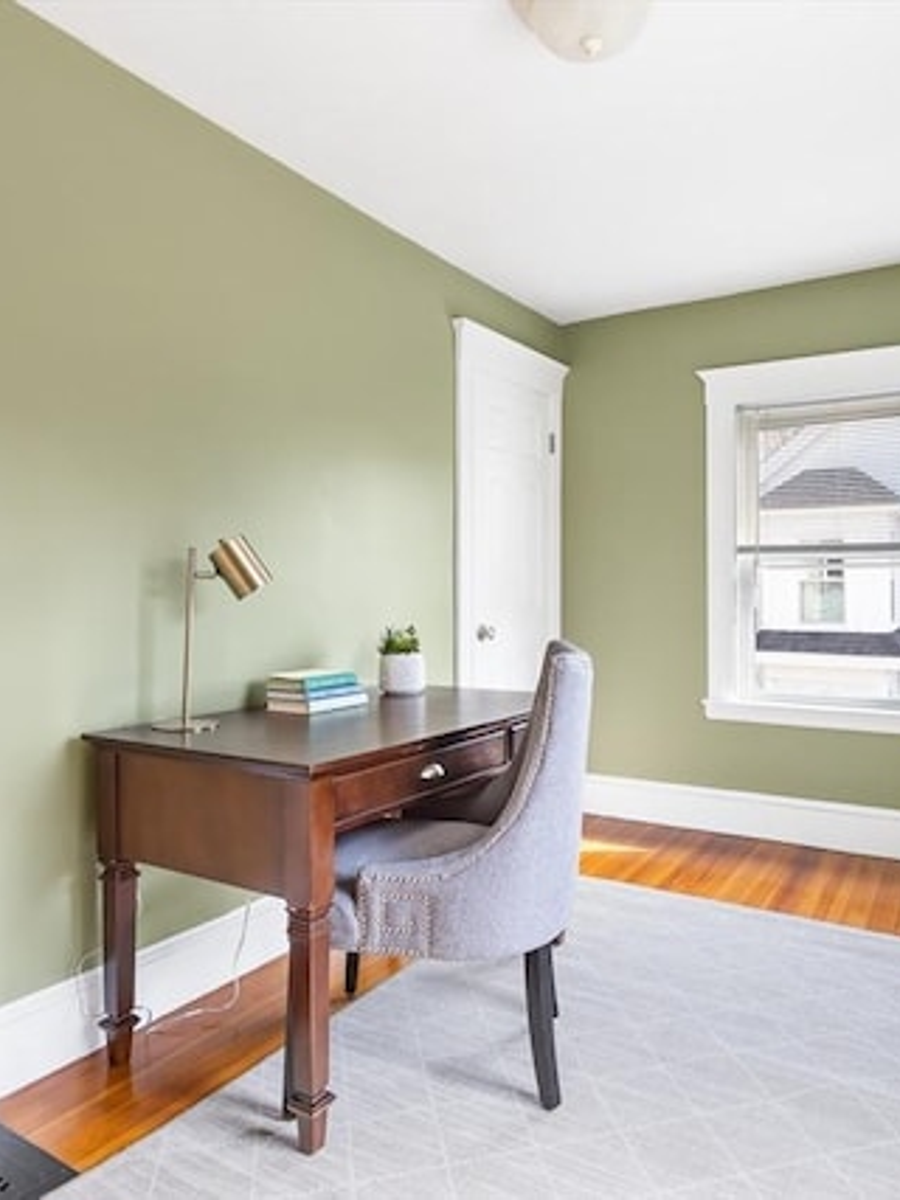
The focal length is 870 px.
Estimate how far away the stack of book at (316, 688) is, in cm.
235.4
